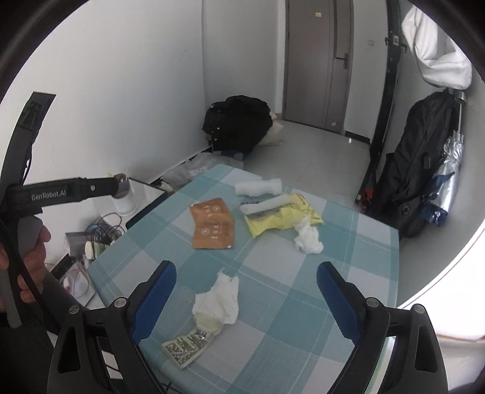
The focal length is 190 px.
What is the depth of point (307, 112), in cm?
210.4
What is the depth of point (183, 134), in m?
1.10
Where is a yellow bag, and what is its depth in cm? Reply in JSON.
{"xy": [285, 218], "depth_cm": 29.1}
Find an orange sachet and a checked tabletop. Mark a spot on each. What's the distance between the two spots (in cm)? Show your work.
Orange sachet: pixel (213, 223), depth ≈ 30.4 cm
Checked tabletop: pixel (282, 306), depth ≈ 20.5 cm
Offset in the image plane ≈ 13.8 cm
Depth offset = 30.4 - 20.5 = 9.9 cm
Straight-line distance = √(offset in the image plane² + depth offset²) = √(13.8² + 9.9²) = 17.0 cm
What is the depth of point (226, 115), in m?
1.04
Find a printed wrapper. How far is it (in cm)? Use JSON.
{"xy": [188, 344], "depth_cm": 16.2}
